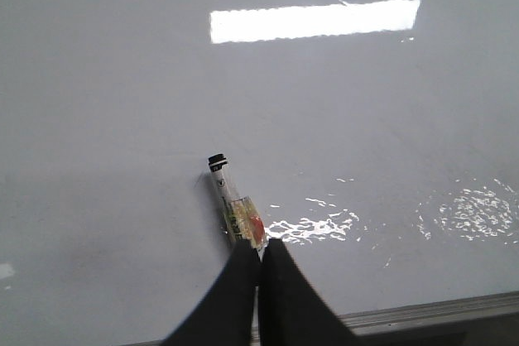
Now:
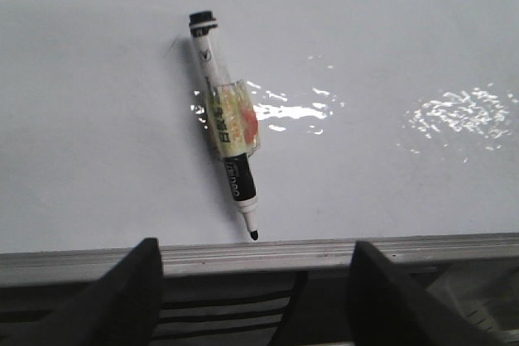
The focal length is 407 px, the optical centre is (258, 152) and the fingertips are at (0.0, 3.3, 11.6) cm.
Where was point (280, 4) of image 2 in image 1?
[269, 143]
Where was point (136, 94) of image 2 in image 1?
[176, 216]
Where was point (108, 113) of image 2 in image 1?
[157, 232]
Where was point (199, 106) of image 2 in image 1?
[220, 218]
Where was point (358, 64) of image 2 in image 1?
[332, 174]
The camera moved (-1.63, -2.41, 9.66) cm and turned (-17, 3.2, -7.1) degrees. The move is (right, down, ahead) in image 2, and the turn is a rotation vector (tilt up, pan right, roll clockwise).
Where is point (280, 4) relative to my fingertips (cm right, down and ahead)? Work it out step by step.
Match in image 1: (269, 143)
Lens distortion: small
Without the rotation = (269, 143) rotated by (17, -3.2, 7.1) degrees = (255, 18)
Parallax in x = 255 − 280 = -25 px
Pixels from centre = 255 − 258 = -3 px
Depth = (focal length × move right − pixels from centre × move ahead) / parallax = (407 × (-1.63) − (-3) × 9.66) / (-25) = (-663.41 − (-28.98)) / (-25) = -634.43 / (-25) = 25.4 cm
Right of the camera = (x − centre x) × depth / focal length = (280 − 258) × 25.4 / 407 = 1.4 cm
Down from the camera = (y − centre y) × depth / focal length = (4 − 152) × 25.4 / 407 = -9.2 cm
Offset = (right, down, depth) − fingertips = (1.4, -9.2, 25.4) − (0.0, 3.3, 11.6) = (1.4, -12.5, 13.8) cm
Between the fingers? no
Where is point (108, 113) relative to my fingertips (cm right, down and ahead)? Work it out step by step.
Match in image 1: (157, 232)
Lens distortion: small
Without the rotation = (157, 232) rotated by (17, -3.2, 7.1) degrees = (132, 96)
Parallax in x = 132 − 108 = 24 px
Pixels from centre = 132 − 258 = -126 px
Depth = (focal length × move right − pixels from centre × move ahead) / parallax = (407 × (-1.63) − (-126) × 9.66) / 24 = (-663.41 − (-1217.16)) / 24 = 553.75 / 24 = 23.1 cm
Right of the camera = (x − centre x) × depth / focal length = (108 − 258) × 23.1 / 407 = -8.5 cm
Down from the camera = (y − centre y) × depth / focal length = (113 − 152) × 23.1 / 407 = -2.2 cm
Offset = (right, down, depth) − fingertips = (-8.5, -2.2, 23.1) − (0.0, 3.3, 11.6) = (-8.5, -5.5, 11.5) cm
Between the fingers? no
